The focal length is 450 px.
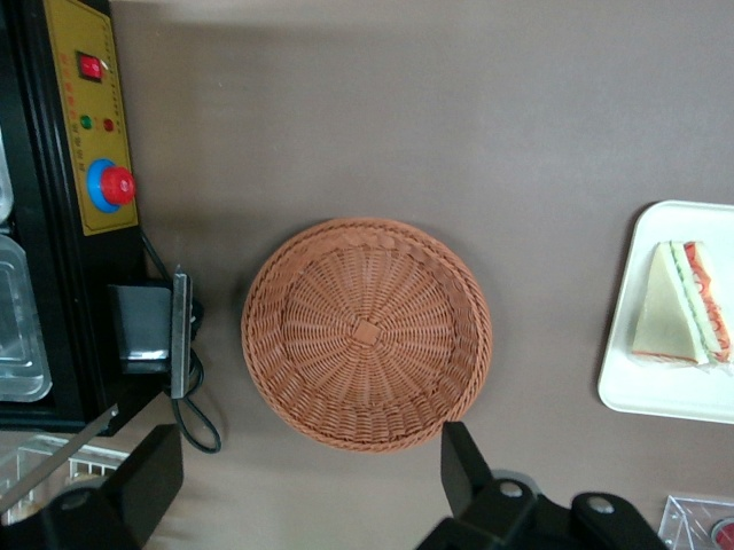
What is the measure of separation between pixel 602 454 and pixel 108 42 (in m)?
0.782

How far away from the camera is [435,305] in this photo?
54.1cm

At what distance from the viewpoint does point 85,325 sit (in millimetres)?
466

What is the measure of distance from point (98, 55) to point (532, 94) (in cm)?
46.9

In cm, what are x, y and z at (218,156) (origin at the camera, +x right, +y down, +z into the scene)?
(-18.2, -15.0, 53.2)

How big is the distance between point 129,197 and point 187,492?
0.443m

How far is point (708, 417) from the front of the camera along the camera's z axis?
1.840 ft

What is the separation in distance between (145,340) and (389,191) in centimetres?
34.5

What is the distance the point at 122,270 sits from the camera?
0.522 m

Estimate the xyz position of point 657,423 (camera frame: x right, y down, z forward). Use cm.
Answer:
(37.2, 18.4, 57.2)

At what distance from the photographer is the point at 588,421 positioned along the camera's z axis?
1.900 feet

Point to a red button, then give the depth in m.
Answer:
[112, 186], 0.470 m

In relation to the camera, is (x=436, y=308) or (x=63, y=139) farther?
(x=436, y=308)

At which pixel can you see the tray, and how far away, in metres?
(654, 389), 0.558 metres

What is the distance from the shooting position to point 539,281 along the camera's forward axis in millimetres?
539

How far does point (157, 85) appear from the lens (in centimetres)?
51.8

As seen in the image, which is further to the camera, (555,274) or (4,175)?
(555,274)

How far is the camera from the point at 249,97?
51.3 centimetres
